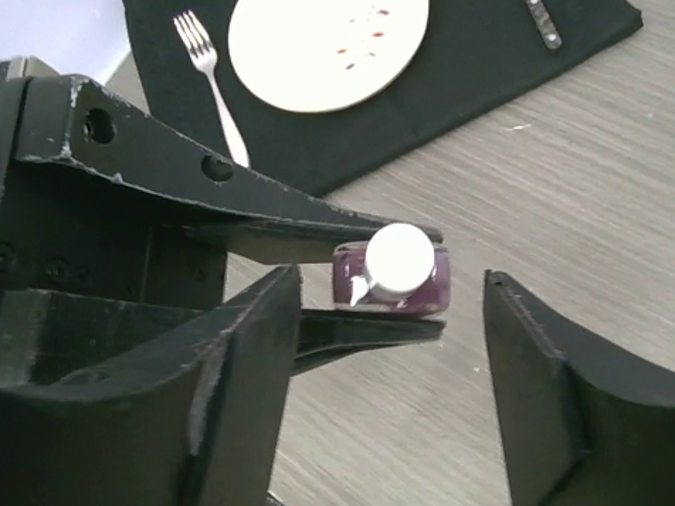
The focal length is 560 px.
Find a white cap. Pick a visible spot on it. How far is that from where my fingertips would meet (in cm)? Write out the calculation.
Where the fingertips would meet: at (385, 284), depth ≈ 14.9 cm
White cap: at (399, 250), depth ≈ 12.2 cm
Forward = object depth − fingertip depth = 12.2 − 14.9 = -2.7 cm
Right of the fingertips ≈ 0.3 cm
Down from the fingertips ≈ -1.1 cm
Straight-line distance = √(forward² + right² + down²) = √((-2.7)² + 0.3² + (-1.1)²) = 2.9 cm
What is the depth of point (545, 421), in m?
0.087
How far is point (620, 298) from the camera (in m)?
0.433
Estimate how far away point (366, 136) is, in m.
0.512
